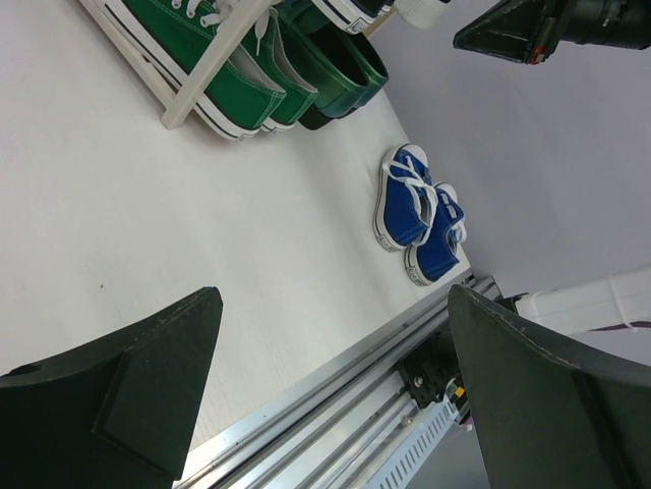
Not the length, the width: how wide is the blue sneaker at x=405, y=209?
Answer: About 9.1 centimetres.
Looking at this photo, what's the depth of the blue sneaker at x=405, y=209?
Answer: About 58.9 centimetres.
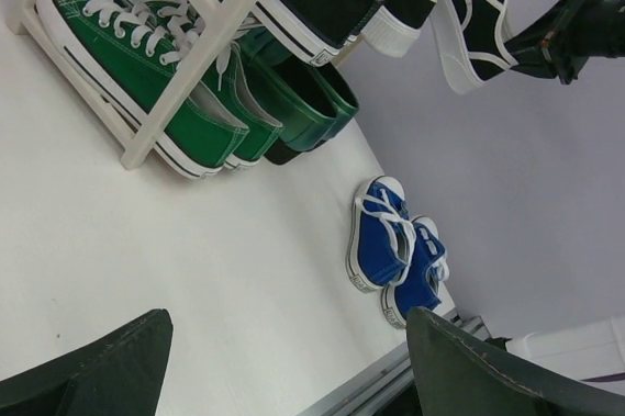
Looking at this photo, what's the depth of the black-and-white striped sneaker at x=470, y=27?
Answer: About 52.6 centimetres.
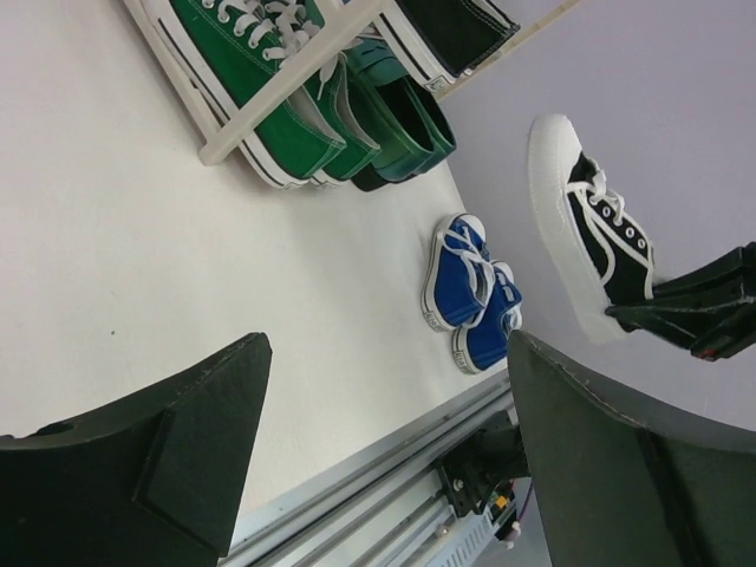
Looking at this photo, what's the depth of the black sneaker at x=599, y=248?
Answer: About 41.9 centimetres.
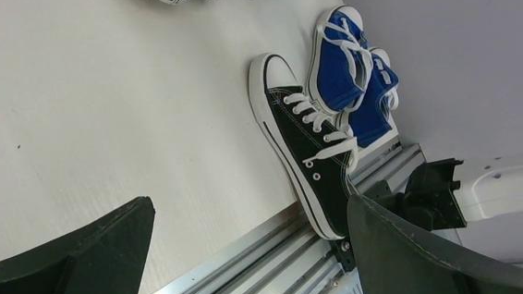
Looking at this photo, what's the depth of the black sneaker at x=317, y=153?
Answer: About 43.1 centimetres.
